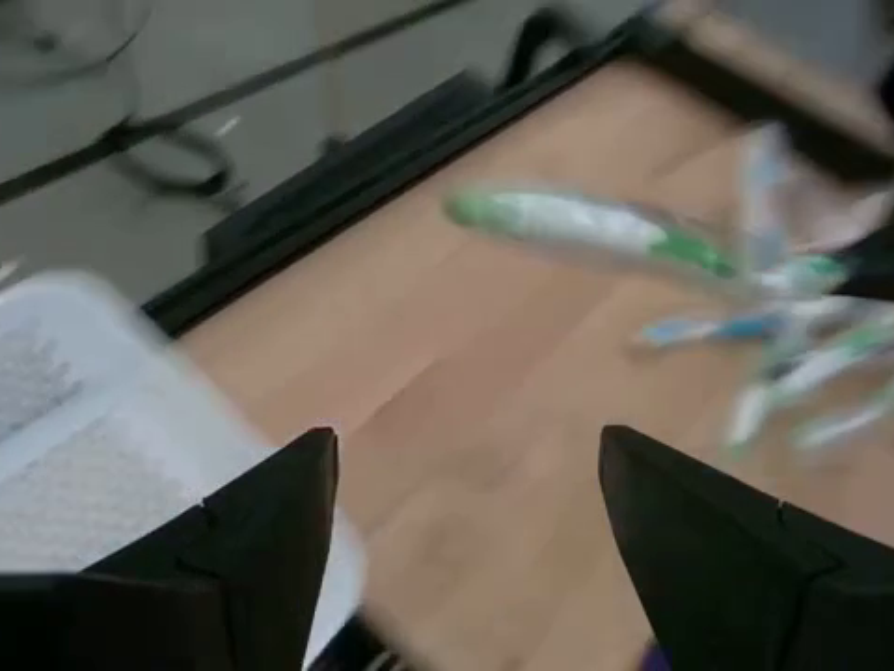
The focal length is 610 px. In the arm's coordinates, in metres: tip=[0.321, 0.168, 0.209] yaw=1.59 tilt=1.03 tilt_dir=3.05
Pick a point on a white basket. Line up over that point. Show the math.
White basket: at (21, 440)
Where the gripper would land: (356, 648)
Offset right in the image ≈ -0.167 m
Offset up in the image ≈ 0.091 m
Image right, in the arm's axes = (cos(yaw), sin(yaw)) = (cos(1.59), sin(1.59)) = (-0.019, 1.000)
Image up, in the arm's axes = (-sin(yaw), cos(yaw)) = (-1.000, -0.019)
Move = offset right · image right + offset up · image up = -0.167 · (-0.019, 1.000) + 0.091 · (-1.000, -0.019) = (-0.088, -0.169) m
Goal = tip + move = (0.321, 0.168) + (-0.088, -0.169) = (0.233, -0.001) m
Distance to move = √((-0.088)² + (-0.169)²) = 0.191 m
Already lined up (within 0.02 m)? 0.191 ≥ 0.02, so no
